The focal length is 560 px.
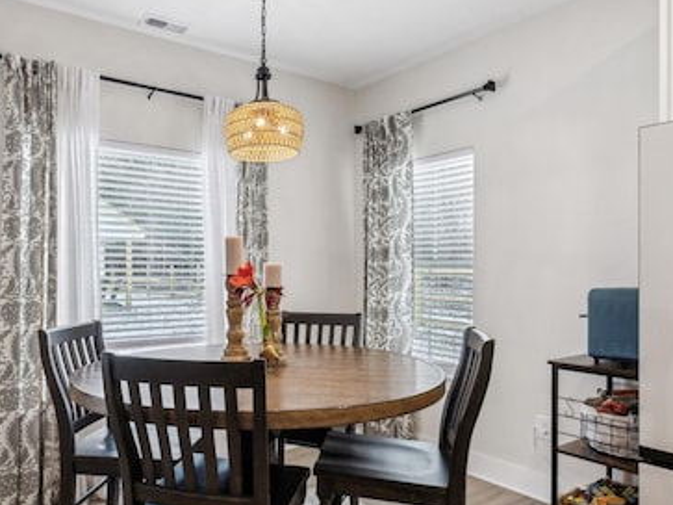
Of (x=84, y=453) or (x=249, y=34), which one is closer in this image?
(x=84, y=453)

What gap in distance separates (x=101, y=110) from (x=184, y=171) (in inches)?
23.9

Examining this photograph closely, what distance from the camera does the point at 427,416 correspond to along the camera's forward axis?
13.0 feet

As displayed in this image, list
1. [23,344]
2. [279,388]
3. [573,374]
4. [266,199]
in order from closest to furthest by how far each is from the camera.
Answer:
1. [279,388]
2. [23,344]
3. [573,374]
4. [266,199]

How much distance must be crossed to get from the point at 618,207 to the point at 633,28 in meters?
0.85

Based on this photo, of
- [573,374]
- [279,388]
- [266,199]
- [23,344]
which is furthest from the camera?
[266,199]

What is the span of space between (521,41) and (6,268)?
3.08 m

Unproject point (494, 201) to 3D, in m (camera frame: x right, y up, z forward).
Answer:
(0.91, 0.29, 3.61)

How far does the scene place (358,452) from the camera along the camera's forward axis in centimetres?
198

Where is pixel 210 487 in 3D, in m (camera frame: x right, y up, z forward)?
(-0.33, -0.62, 1.41)

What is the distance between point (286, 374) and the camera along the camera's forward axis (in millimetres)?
1980

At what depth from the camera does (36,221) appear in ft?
8.86

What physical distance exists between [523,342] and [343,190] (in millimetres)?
1702

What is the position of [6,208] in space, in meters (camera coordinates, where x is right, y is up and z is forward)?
(-1.65, 0.22, 2.64)

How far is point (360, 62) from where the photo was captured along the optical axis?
404cm

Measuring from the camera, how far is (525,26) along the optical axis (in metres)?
3.50

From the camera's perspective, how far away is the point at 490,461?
3.51 meters

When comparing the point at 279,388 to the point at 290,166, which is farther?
the point at 290,166

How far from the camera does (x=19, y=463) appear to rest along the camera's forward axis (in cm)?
256

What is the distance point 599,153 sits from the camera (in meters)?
3.15

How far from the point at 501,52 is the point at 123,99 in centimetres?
223

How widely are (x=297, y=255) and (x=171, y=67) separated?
1495 millimetres

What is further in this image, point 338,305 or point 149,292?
point 338,305
